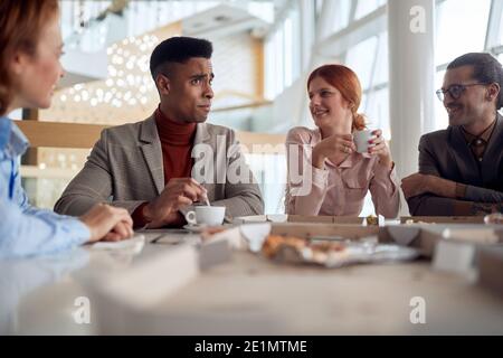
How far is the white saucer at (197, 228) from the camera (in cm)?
97.9
